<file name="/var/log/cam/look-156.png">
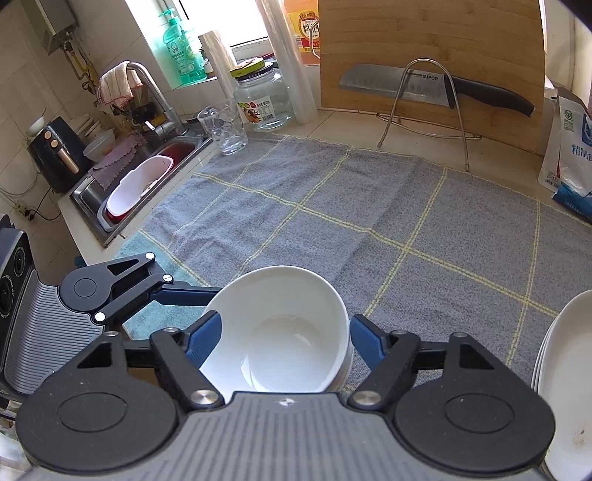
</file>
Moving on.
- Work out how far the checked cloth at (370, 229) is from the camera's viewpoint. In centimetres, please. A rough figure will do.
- 30 centimetres
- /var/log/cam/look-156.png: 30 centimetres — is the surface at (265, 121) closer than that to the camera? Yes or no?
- No
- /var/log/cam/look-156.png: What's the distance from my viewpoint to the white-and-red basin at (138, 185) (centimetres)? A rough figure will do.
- 68 centimetres
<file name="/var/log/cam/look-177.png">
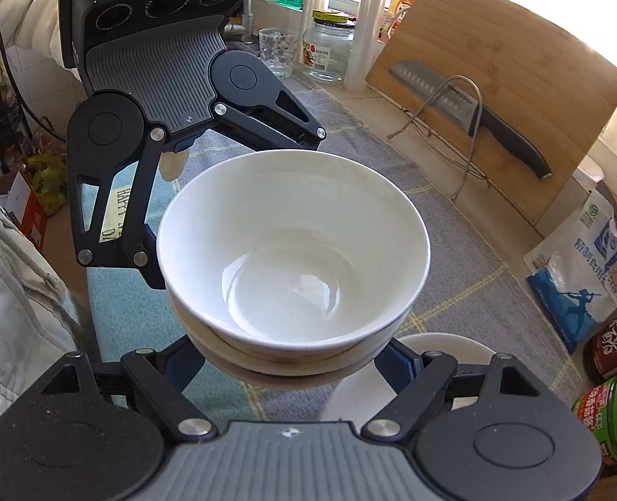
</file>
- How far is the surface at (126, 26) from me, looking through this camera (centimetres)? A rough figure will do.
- 10 centimetres
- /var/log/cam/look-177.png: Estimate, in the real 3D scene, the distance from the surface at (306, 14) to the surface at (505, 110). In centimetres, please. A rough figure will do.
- 49 centimetres
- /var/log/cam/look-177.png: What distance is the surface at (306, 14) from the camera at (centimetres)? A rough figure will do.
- 57 centimetres
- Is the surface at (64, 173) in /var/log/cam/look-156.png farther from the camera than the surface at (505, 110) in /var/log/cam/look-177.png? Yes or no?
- Yes
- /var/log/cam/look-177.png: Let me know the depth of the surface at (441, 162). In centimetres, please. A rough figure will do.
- 46 centimetres
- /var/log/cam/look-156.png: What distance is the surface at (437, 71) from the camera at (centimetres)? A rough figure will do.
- 27 centimetres
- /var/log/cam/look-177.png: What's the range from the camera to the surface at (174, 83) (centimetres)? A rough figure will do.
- 14 centimetres
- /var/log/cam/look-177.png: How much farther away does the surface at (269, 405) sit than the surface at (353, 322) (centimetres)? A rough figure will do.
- 8 centimetres
